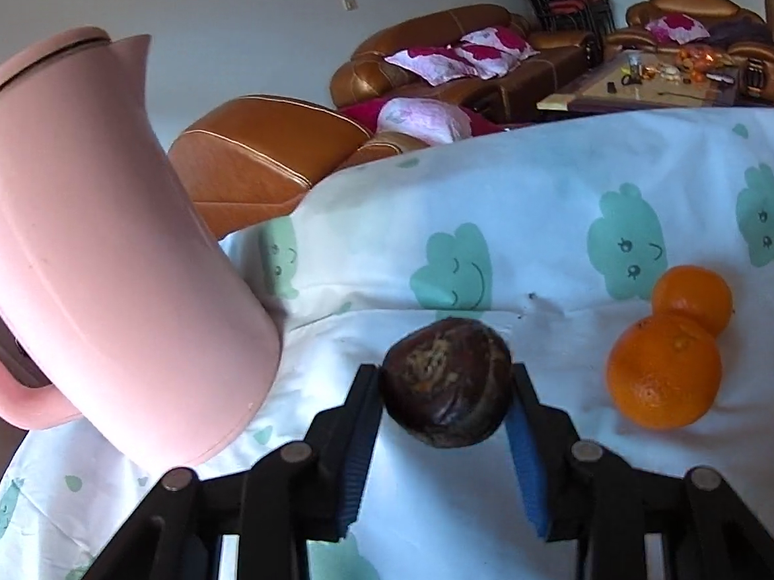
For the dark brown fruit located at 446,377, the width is 35 mm.
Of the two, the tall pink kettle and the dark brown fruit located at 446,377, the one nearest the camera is the dark brown fruit.
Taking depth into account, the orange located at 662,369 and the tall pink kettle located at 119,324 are 219 mm apart.
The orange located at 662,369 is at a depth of 122 mm.
